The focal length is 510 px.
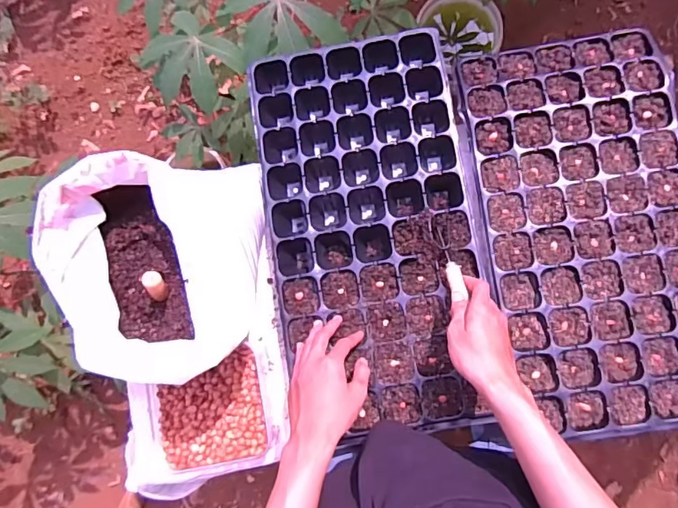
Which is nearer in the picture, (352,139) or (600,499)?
(600,499)

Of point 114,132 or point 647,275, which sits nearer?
point 647,275

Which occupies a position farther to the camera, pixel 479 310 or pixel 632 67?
pixel 632 67

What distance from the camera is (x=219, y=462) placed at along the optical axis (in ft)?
2.165

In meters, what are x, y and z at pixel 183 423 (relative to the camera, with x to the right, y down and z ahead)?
(-0.201, 0.221, 0.678)

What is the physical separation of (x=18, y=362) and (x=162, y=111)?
80.4cm

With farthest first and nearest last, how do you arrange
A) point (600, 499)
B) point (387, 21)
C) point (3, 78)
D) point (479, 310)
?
1. point (3, 78)
2. point (387, 21)
3. point (479, 310)
4. point (600, 499)

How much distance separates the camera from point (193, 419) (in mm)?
679

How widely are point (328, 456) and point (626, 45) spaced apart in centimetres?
65.6

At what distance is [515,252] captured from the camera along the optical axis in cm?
63.7

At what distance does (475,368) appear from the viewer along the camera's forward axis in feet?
1.661

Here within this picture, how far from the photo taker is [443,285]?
0.640 metres

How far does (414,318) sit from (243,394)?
24.3 centimetres

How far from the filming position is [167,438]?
0.672 metres

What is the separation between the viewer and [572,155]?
0.647 meters

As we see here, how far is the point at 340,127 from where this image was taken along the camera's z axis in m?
0.705

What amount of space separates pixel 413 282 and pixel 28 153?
4.453 ft

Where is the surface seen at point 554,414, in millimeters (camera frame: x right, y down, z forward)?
(267, 199, 606)

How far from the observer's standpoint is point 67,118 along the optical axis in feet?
5.014

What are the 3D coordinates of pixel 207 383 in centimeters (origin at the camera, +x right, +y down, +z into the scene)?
(-17.3, 17.2, 68.9)

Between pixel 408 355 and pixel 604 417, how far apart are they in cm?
25.3

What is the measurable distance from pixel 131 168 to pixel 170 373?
21.8 centimetres

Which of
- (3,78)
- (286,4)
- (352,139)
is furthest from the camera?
(3,78)
